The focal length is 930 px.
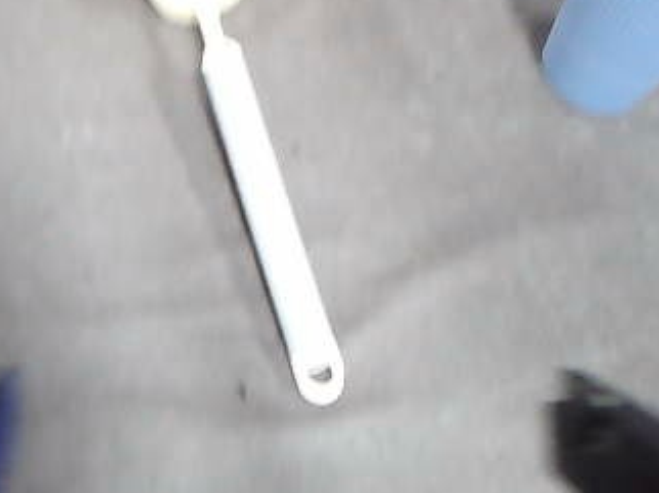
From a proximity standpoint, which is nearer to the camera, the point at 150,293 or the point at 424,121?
the point at 150,293

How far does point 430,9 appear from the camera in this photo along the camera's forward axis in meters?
0.499

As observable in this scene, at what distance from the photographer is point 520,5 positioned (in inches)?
20.24

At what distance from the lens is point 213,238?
0.398 meters

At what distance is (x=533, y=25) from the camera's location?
508 millimetres

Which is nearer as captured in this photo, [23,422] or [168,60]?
[23,422]

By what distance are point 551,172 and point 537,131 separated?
0.025 meters

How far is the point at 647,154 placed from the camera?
47.7 centimetres

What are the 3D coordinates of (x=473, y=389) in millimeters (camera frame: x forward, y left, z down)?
(389, -59, 59)

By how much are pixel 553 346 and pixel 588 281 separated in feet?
0.133

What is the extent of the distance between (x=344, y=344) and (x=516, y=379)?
0.245 feet

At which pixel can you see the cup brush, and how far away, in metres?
[232, 111], 0.411 metres

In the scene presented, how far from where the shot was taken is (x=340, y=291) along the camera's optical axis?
397 millimetres

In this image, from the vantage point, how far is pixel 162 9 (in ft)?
1.474

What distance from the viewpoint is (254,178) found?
0.396 metres

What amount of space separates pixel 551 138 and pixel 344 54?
11.2 cm

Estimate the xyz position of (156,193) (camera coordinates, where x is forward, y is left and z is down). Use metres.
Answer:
(0.402, 0.076, -0.023)

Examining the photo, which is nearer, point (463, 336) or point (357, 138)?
point (463, 336)
